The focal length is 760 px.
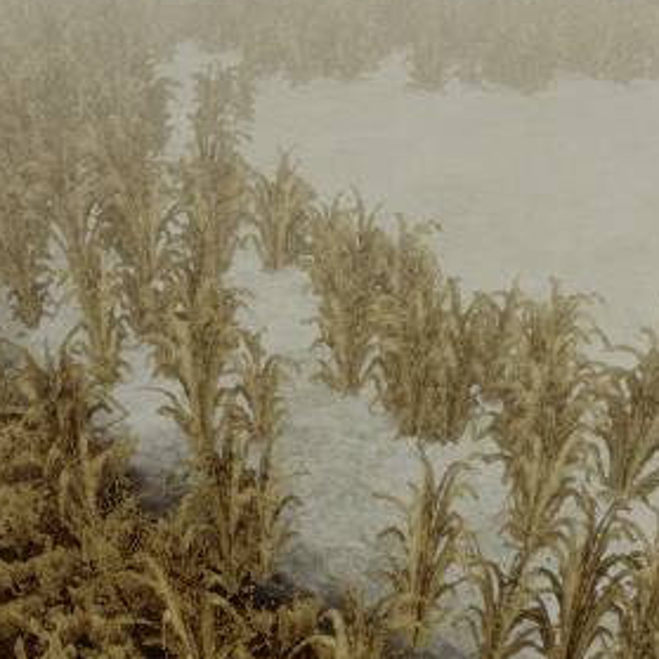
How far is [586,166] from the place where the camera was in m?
13.6

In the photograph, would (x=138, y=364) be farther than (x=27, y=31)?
No

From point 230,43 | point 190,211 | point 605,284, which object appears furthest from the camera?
point 230,43

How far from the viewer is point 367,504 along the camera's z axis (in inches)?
273

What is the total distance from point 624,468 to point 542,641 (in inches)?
68.1

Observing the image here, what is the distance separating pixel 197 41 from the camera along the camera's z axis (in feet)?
65.0

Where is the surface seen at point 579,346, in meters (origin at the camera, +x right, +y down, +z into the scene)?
(3.02, 0.24, 9.38)

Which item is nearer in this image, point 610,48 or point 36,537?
point 36,537

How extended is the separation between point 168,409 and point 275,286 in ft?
11.7

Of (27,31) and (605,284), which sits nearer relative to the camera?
(605,284)

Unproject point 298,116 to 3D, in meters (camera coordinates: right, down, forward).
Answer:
(-0.70, -4.44, 16.39)

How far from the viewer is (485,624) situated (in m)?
5.12

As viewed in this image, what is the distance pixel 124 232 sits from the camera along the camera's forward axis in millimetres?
10142

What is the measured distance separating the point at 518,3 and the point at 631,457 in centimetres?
1267

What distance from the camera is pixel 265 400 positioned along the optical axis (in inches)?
283

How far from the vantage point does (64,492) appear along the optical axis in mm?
5142

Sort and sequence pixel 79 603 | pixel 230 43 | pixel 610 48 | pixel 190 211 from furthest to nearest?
pixel 230 43
pixel 610 48
pixel 190 211
pixel 79 603

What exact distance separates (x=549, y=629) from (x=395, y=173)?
9.86 m

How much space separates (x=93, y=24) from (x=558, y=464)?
13716 mm

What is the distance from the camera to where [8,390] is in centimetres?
798

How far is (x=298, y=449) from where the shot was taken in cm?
758

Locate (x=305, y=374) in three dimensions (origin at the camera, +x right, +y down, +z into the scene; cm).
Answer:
(-29, 55, 874)

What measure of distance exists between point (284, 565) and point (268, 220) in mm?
4897
